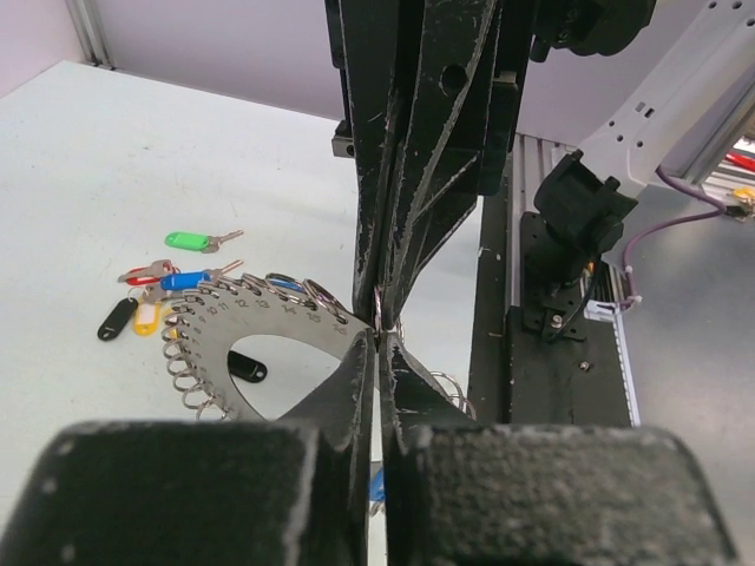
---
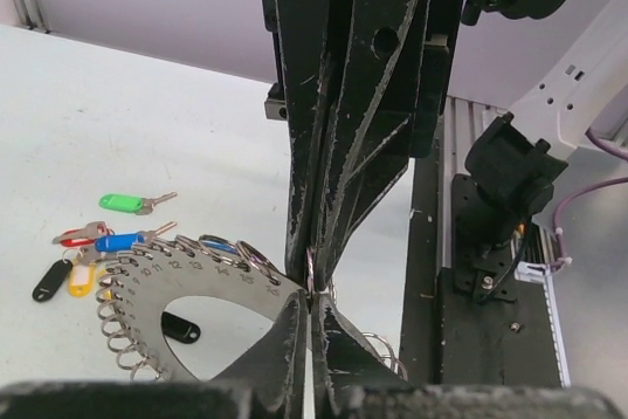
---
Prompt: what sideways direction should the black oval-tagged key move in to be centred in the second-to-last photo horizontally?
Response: right

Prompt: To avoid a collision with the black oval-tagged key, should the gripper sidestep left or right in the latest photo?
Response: right

